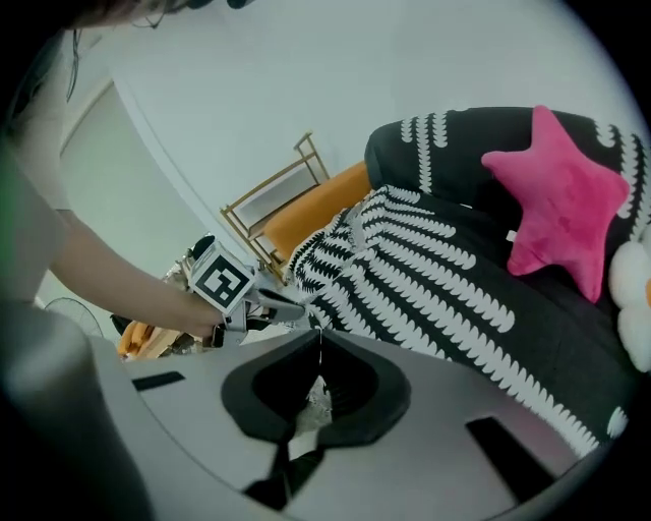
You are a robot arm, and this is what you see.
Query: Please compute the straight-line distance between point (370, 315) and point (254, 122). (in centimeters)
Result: It's about 136.2 cm.
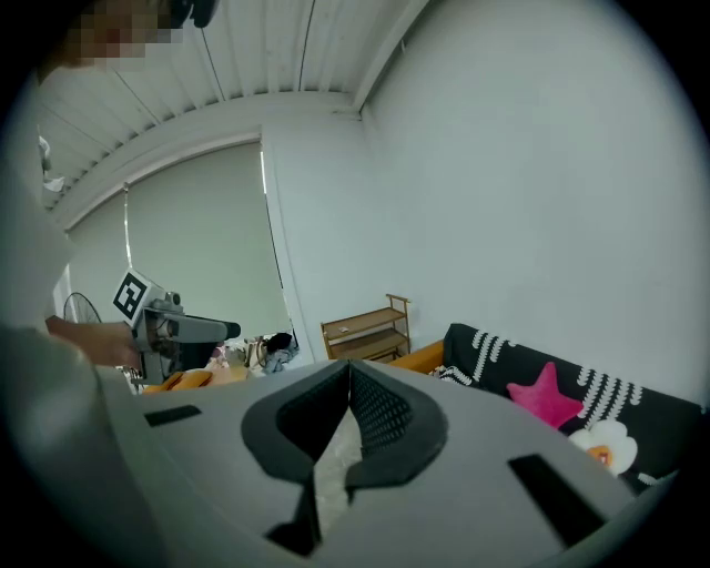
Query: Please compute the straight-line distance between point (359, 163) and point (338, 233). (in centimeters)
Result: It's about 74.5 cm.
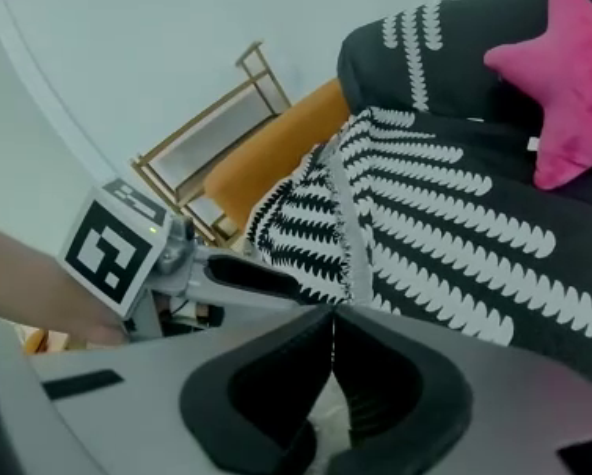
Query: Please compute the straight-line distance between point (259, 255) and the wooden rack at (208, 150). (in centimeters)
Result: It's about 80.5 cm.
